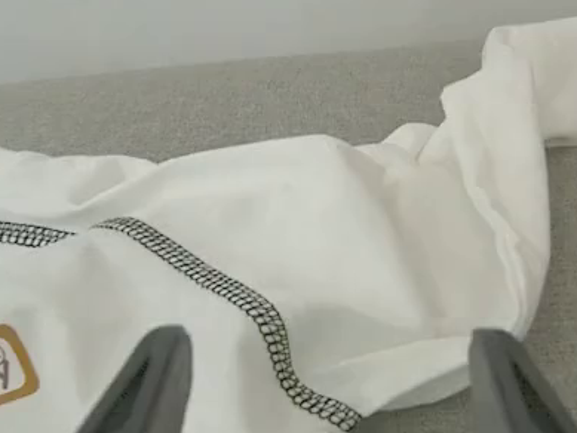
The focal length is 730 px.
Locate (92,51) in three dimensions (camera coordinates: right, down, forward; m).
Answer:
(-0.142, -0.119, 0.545)

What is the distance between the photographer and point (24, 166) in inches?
10.95

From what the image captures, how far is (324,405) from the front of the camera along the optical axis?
187 mm

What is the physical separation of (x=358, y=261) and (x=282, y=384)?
4.4cm

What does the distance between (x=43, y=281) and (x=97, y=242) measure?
20 mm

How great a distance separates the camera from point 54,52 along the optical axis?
1.793 feet

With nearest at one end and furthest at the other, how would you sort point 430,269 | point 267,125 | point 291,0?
1. point 430,269
2. point 267,125
3. point 291,0

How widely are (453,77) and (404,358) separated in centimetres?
20.5

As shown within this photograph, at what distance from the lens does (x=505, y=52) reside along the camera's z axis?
0.908 ft

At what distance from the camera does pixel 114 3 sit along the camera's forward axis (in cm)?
51.9

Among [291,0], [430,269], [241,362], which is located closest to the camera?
[241,362]

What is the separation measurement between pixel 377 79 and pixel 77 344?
0.698ft

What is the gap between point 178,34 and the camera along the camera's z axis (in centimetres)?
53.2

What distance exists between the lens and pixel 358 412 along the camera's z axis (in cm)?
18.7

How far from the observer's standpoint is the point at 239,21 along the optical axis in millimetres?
522

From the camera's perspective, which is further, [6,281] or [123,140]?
[123,140]

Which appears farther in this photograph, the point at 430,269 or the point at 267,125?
the point at 267,125

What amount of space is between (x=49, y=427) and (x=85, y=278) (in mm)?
45

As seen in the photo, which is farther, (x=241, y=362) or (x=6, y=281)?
(x=6, y=281)

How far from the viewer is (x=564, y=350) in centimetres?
21.3

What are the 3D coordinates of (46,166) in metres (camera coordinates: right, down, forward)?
(-0.089, -0.018, 0.275)

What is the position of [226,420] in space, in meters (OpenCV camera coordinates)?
(-0.015, 0.049, 0.175)
